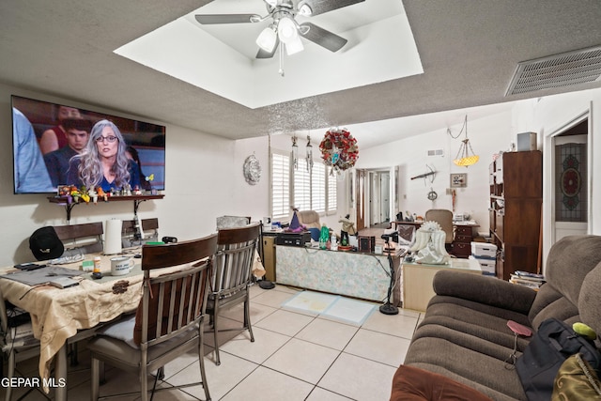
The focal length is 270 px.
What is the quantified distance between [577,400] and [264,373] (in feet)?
5.90

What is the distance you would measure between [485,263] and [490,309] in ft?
9.46

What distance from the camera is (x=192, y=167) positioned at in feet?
12.5

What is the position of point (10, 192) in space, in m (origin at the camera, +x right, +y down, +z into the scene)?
(-2.40, -0.06, 2.24)

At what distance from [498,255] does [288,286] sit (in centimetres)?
338

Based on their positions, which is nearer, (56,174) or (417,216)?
(56,174)

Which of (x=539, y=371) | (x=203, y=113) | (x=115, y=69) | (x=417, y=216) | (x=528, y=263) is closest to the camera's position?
(x=539, y=371)

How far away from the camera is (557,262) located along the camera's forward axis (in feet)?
5.55

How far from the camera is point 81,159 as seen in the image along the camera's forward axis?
2547mm

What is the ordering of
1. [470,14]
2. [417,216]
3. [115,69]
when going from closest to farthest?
1. [470,14]
2. [115,69]
3. [417,216]

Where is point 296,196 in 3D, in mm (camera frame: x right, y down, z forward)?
(-93, -83, 5961)

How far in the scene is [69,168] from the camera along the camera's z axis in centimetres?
246

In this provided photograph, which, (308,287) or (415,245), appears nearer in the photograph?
(415,245)

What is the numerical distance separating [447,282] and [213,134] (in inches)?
140

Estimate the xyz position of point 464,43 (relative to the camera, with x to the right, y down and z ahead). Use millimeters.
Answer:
(1030, -986, 1700)

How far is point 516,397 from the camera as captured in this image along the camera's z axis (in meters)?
1.14

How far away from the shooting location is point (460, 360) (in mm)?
1334

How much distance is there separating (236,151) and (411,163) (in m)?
4.96

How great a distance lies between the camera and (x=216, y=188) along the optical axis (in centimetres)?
416

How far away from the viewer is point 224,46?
2.65 m

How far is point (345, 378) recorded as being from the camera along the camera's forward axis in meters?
1.98

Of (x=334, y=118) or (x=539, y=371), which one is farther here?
(x=334, y=118)

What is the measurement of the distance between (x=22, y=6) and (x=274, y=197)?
4.16m
